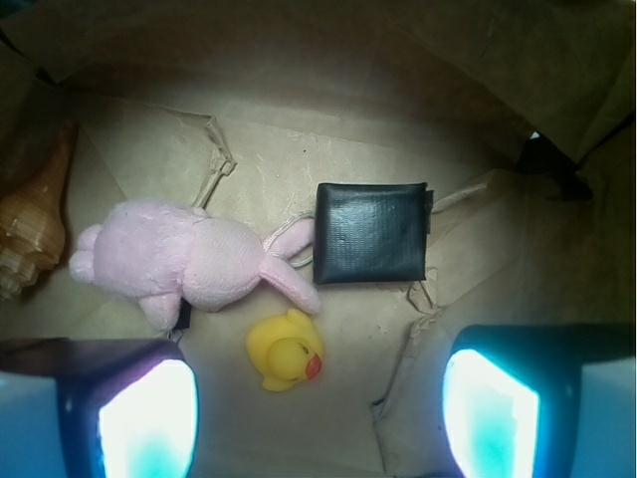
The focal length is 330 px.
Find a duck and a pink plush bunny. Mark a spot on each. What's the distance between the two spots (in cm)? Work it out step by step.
Duck: at (284, 344), depth ~ 13.6 cm
Pink plush bunny: at (157, 253), depth ~ 12.0 cm
Gap in the image plane ~ 6.0 cm
Depth gap = 13.6 - 12.0 = 1.6 cm
Straight-line distance = sqrt(gap in the image plane**2 + depth gap**2) = sqrt(6.0**2 + 1.6**2) = 6.2 cm
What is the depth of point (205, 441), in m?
0.149
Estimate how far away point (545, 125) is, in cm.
10.8
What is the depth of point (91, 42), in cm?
13.0
